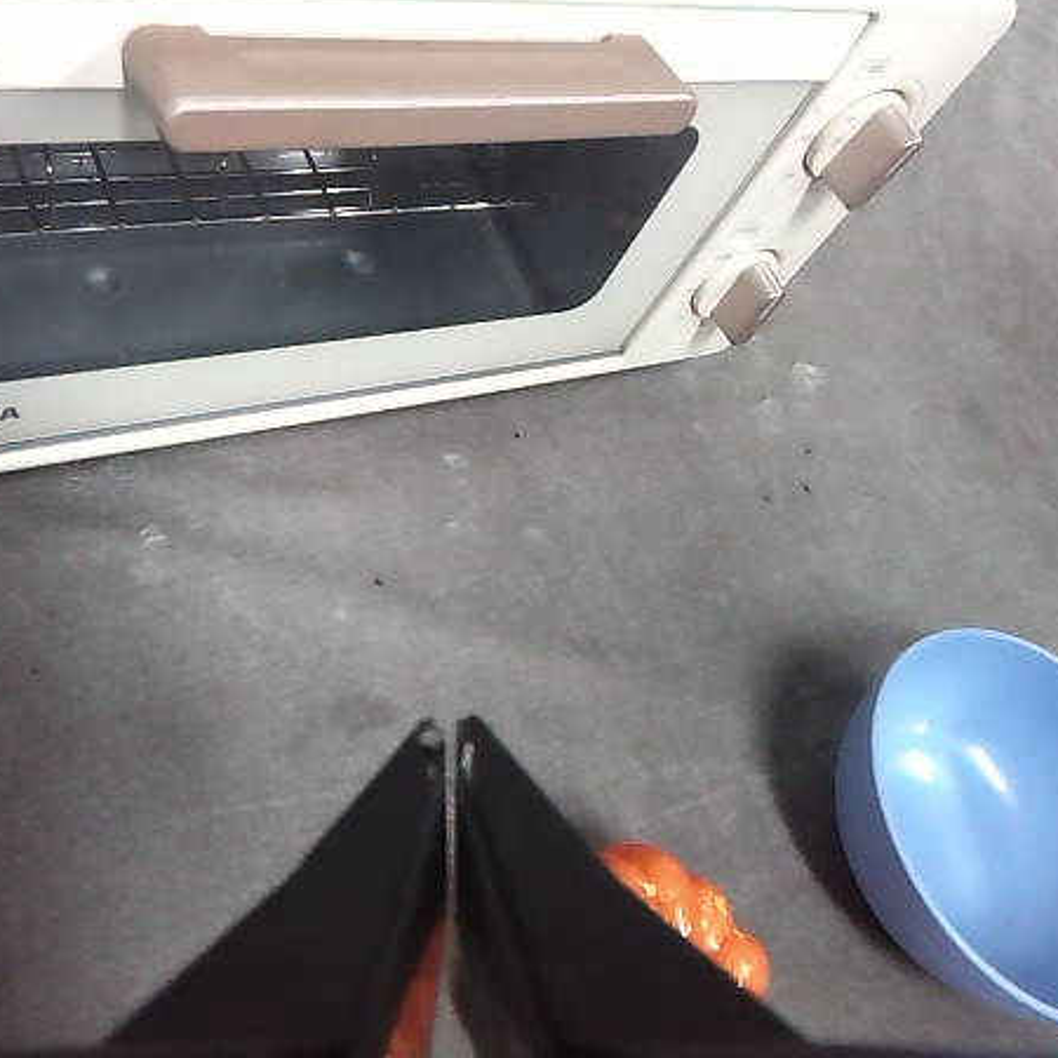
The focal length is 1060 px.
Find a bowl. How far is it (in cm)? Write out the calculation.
Location: (1014, 838)
Edge pixels: (1010, 635), (1010, 1007)
Size in the image = 1007 - 635 = 372 px
Physical size ≈ 13.6 cm
Distance from the camera = focal length × physical size / size in the image = 1060 × 13.6 / 372 = 38.8 cm
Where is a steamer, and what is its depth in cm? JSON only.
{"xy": [316, 186], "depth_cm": 43.2}
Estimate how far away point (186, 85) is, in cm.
21.0
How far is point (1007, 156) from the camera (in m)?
0.721
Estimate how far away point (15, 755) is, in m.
0.316
